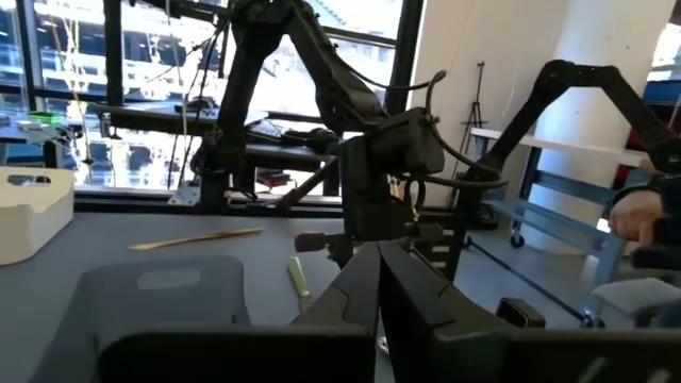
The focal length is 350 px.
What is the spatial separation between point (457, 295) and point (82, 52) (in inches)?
136.65

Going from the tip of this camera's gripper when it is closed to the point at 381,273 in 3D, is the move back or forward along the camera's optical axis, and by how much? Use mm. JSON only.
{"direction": "back", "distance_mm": 26}

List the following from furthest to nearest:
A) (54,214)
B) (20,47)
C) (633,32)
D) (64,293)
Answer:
1. (633,32)
2. (20,47)
3. (54,214)
4. (64,293)

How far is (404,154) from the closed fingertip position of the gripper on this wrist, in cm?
27.6

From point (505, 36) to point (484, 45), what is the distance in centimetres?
23.0

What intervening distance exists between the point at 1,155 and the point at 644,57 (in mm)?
5110

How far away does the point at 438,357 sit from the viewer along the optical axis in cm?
5.6

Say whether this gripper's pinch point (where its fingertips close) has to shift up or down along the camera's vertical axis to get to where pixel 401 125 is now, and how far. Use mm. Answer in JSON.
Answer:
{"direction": "up", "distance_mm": 97}

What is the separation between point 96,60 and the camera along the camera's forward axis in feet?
8.75

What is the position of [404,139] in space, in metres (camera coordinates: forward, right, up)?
(0.372, 0.066, 0.060)

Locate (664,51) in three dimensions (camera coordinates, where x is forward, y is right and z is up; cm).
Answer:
(310.3, 291.3, 130.3)

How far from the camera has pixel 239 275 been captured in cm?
36.0

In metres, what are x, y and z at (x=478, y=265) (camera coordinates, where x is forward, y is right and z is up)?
(2.700, 1.059, -0.553)

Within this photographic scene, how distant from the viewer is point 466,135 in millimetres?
3582

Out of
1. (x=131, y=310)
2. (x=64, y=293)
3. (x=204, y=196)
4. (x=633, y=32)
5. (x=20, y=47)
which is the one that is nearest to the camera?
(x=131, y=310)

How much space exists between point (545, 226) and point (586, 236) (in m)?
0.33

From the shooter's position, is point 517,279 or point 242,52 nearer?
point 242,52

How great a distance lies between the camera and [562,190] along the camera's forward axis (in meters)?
2.93

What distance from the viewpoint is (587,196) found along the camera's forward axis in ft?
9.14

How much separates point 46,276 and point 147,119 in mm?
817

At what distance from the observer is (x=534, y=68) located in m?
3.48

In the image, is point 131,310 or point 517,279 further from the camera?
point 517,279

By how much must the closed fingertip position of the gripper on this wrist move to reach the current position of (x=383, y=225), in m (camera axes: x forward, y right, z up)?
(0.280, 0.035, -0.015)

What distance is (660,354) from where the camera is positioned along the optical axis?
0.116 feet

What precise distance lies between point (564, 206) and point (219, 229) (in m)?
3.19

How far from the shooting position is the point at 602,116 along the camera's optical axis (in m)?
3.03

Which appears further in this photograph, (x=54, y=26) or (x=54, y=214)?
(x=54, y=26)
